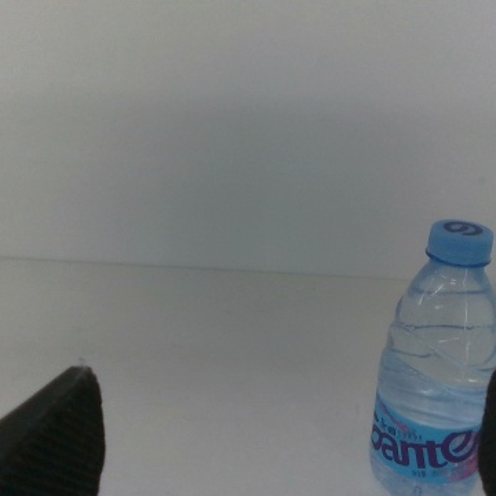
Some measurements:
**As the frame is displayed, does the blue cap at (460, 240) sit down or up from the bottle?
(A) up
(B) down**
A

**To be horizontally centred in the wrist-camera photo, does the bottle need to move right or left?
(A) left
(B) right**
A

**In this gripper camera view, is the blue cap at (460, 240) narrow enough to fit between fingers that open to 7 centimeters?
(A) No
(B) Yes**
B

